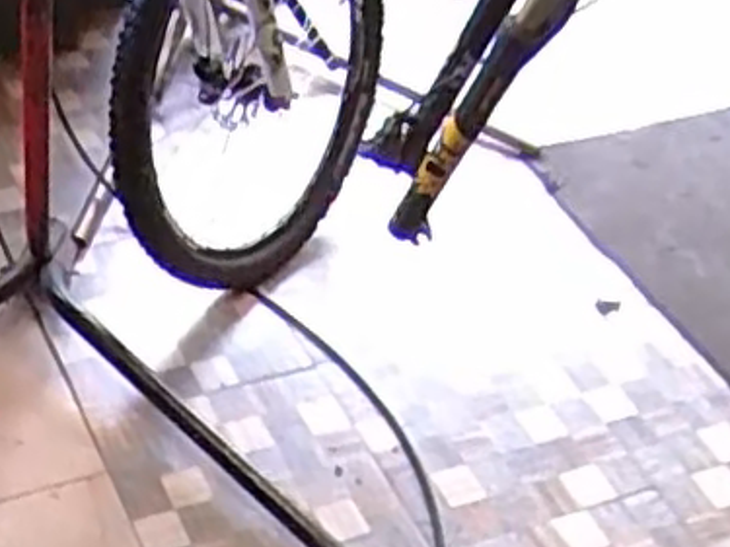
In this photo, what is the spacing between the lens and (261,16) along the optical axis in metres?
1.767

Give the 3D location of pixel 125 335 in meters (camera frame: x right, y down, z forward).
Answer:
(-0.403, 0.104, 1.902)

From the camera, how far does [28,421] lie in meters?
1.713

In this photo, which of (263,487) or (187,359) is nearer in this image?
(263,487)

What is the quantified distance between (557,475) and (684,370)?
13.84 inches

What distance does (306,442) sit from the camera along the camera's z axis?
5.817 ft

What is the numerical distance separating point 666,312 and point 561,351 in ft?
0.654

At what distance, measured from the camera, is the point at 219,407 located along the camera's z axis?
180.6cm

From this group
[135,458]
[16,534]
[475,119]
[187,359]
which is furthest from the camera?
[187,359]

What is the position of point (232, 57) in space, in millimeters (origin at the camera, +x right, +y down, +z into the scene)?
(-213, -337, 1849)

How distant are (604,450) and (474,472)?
0.223 meters

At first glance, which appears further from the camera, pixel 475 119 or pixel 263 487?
pixel 263 487

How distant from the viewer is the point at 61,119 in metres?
2.118

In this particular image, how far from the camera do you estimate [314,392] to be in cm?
186.1

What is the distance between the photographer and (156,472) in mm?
1687

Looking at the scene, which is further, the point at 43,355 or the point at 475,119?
the point at 43,355

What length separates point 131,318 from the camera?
192.8cm

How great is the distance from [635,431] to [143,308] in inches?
32.60

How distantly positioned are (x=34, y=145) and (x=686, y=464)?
1.110m

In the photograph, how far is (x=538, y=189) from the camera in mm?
2277

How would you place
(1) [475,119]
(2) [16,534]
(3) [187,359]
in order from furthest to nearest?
(3) [187,359] > (2) [16,534] > (1) [475,119]

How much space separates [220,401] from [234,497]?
0.205m

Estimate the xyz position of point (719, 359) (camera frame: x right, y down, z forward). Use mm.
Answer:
(587, 152, 2053)
